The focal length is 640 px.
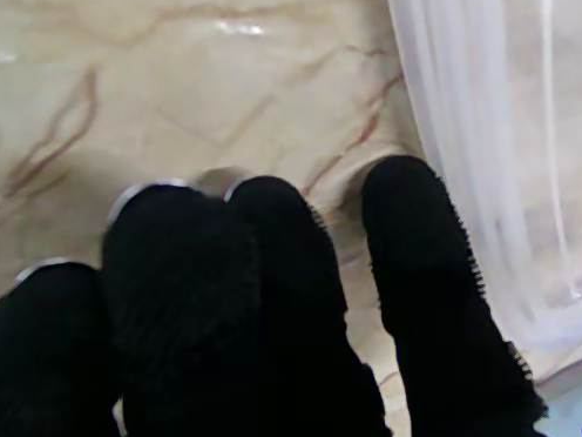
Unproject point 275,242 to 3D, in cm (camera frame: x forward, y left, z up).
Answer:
(10.5, 0.2, -0.4)

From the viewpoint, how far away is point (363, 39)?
4.13 inches

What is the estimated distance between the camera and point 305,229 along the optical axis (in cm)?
10.6

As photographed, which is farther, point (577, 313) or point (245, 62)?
point (577, 313)

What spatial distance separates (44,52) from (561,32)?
3.35 inches

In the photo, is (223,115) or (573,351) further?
(573,351)

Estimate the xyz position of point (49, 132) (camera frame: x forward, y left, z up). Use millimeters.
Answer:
(105, 37, 13)

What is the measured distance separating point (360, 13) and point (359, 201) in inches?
1.54

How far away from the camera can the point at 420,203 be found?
0.11m

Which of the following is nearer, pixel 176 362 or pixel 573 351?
pixel 176 362

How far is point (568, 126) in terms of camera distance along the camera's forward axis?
0.13 m

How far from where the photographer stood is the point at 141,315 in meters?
0.09

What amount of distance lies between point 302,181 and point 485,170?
3.9 cm

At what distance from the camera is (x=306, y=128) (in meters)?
0.11

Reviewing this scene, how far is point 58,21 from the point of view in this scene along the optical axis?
0.309 ft

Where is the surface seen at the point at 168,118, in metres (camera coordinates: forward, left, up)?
(0.108, 0.019, 0.016)

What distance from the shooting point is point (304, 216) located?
108 millimetres

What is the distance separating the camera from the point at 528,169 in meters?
0.13

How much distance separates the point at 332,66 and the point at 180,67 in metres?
0.02

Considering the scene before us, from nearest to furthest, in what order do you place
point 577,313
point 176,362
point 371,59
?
point 176,362
point 371,59
point 577,313

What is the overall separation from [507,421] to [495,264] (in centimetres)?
6.4

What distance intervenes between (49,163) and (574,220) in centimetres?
11.3

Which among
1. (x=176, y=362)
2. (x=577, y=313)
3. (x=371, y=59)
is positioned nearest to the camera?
(x=176, y=362)
